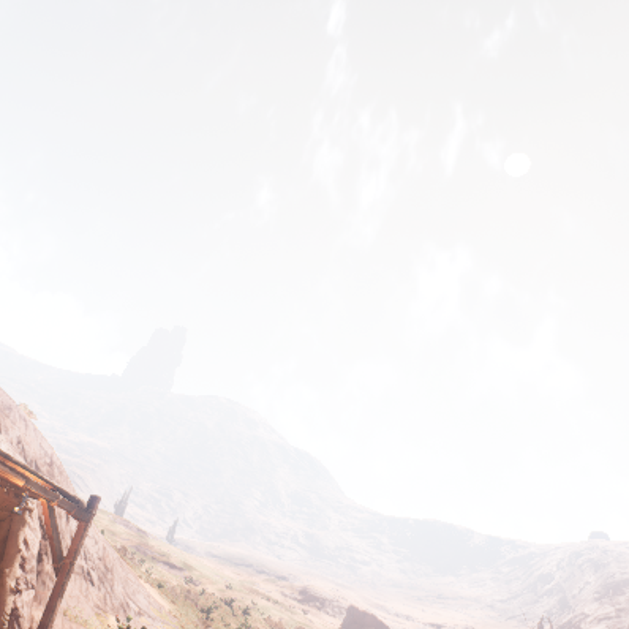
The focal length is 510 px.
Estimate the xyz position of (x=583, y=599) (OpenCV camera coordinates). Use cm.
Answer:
(3426, 3716, 7258)

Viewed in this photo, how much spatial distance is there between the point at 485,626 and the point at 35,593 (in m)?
70.4

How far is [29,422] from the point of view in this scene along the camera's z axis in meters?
16.5

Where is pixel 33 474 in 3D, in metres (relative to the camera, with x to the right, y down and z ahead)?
(-6.57, 3.71, 11.12)

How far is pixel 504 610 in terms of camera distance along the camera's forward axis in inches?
3127

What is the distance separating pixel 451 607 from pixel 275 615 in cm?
4906

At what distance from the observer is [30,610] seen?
40.9ft

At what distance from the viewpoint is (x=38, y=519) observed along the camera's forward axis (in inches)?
568

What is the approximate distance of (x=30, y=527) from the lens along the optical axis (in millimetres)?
13402

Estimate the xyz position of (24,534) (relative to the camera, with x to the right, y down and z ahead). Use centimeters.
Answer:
(-791, 594, 1299)

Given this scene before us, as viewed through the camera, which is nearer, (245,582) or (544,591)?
(245,582)

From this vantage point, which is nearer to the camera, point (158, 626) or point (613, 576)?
point (158, 626)

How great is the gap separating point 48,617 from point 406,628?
63.0 metres

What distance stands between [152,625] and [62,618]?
383cm

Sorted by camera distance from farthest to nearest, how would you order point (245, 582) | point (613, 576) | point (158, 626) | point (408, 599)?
point (408, 599) → point (613, 576) → point (245, 582) → point (158, 626)

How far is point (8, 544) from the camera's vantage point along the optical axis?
12343mm

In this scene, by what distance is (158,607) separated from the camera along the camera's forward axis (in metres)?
17.5

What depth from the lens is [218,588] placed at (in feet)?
140

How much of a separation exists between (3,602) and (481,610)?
82.5 meters

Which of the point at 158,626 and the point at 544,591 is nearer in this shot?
the point at 158,626

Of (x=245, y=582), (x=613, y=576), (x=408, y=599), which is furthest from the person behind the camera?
(x=408, y=599)

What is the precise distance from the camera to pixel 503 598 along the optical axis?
8410 cm

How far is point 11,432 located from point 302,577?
64.7 m
